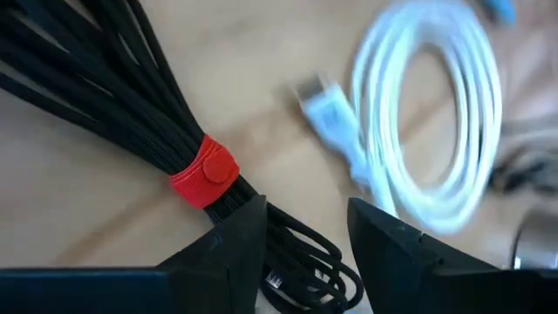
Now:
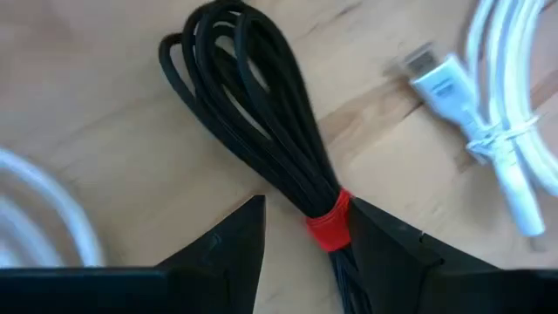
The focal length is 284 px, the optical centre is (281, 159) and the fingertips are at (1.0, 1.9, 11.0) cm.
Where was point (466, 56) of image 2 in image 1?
[352, 92]
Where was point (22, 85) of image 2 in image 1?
out of view
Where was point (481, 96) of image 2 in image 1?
[362, 129]
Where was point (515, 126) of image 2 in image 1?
[388, 155]
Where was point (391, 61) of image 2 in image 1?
[283, 85]
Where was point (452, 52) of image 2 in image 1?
[339, 86]
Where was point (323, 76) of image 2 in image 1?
[215, 89]
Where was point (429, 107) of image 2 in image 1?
[318, 135]
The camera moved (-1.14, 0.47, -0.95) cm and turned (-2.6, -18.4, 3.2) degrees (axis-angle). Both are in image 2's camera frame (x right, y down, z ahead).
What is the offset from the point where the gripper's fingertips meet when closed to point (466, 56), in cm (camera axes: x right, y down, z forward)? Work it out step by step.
Match in image 1: (352, 92)
Lens distortion: small
Without the rotation = (352, 92) rotated by (2.6, 18.4, -3.2) degrees = (458, 60)
Shift in x = 458 − 466 = -8 px, too small to triangulate
Depth by eye ≈ 13.9 cm
Right of the camera ≈ 9.2 cm
Down from the camera ≈ -5.1 cm
From the fingertips = (right, down, depth) − fingertips = (9.2, -5.1, 13.9) − (1.0, 1.9, 11.0) = (8.2, -7.0, 2.9) cm
Would closing now pinch that exact spot? no
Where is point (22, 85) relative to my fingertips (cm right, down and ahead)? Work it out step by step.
Match in image 1: out of view, so can't triangulate
Depth by eye ≈ 9.8 cm
Right of the camera ≈ -9.1 cm
Down from the camera ≈ -2.6 cm
From the fingertips = (right, down, depth) − fingertips = (-9.1, -2.6, 9.8) − (1.0, 1.9, 11.0) = (-10.1, -4.5, -1.2) cm
Would closing now pinch that exact spot? no
